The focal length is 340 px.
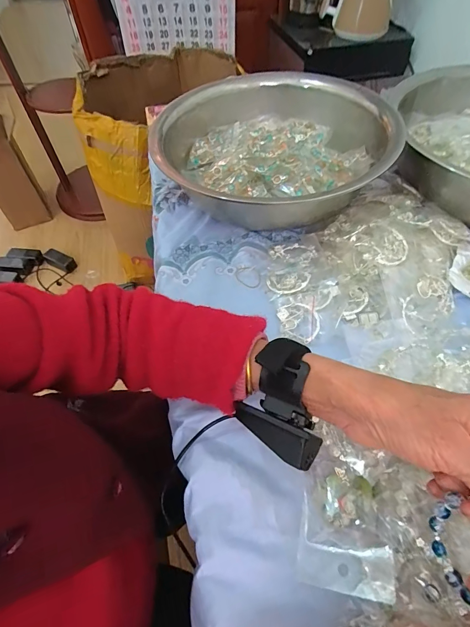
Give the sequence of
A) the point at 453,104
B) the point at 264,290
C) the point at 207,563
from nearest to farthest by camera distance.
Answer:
the point at 207,563 → the point at 264,290 → the point at 453,104

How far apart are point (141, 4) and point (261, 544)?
1414 millimetres

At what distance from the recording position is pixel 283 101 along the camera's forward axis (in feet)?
2.005

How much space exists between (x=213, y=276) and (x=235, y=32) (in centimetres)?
113.3

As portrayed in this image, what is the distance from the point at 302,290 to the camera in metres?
0.417

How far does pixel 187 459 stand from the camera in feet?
1.018

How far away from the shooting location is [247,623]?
0.791 feet

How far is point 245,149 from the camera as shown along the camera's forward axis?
0.499 metres

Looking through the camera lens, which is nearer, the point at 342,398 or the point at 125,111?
the point at 342,398

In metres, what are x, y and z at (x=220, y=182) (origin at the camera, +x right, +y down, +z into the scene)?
(-0.020, -0.190, 0.488)

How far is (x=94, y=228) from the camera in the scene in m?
1.775

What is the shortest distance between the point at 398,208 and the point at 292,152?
0.611ft

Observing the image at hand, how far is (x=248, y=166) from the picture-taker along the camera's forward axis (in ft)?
1.613

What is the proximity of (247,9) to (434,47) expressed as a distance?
59.0 centimetres

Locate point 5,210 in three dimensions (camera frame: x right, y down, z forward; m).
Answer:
(-1.085, -0.486, 1.593)

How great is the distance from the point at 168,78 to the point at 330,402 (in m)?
1.337

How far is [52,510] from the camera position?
0.716 feet

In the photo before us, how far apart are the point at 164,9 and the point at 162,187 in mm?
909

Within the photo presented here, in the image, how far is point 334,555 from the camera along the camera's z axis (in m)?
0.262

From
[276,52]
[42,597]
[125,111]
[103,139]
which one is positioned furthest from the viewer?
[125,111]

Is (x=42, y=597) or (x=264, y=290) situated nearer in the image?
(x=42, y=597)

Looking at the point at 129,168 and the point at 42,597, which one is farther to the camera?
the point at 129,168

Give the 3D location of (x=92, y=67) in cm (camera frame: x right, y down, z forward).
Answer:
(-44.2, -76.4, 104.5)
